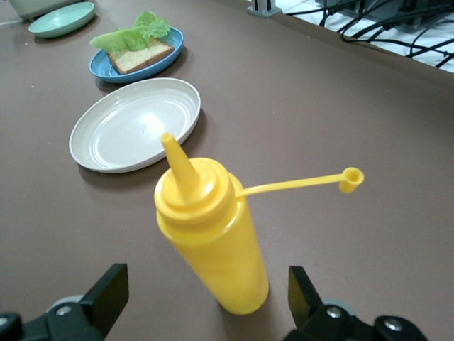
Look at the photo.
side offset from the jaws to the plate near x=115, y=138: 15 centimetres to the left.
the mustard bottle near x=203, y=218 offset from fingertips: 0 centimetres to the left; 4 centimetres up; 4 centimetres back.
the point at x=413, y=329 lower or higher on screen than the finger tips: Lower.
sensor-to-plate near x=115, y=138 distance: 41 centimetres.
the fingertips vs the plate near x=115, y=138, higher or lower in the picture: Lower.
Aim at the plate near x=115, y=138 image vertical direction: Up.
